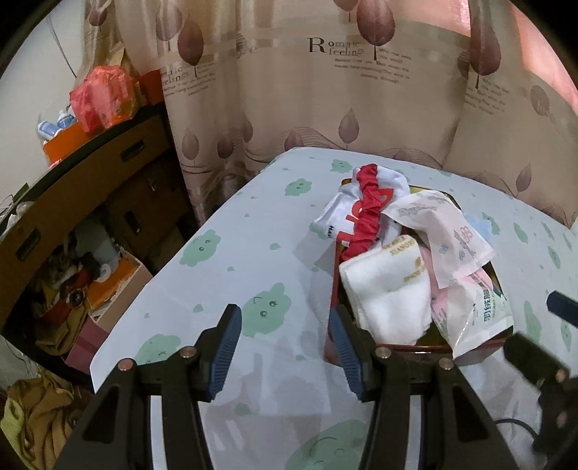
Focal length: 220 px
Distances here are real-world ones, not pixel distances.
Between the spot at pixel column 406, row 187 and the spot at pixel column 296, row 268, the distance is 14.7 cm.
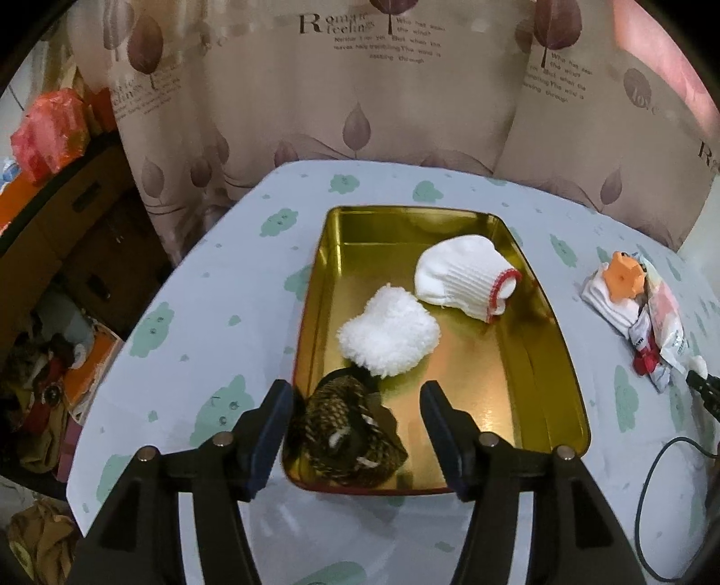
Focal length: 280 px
Between the spot at pixel column 354, row 222 and the spot at pixel column 567, row 281, the distance is 25.3 cm.
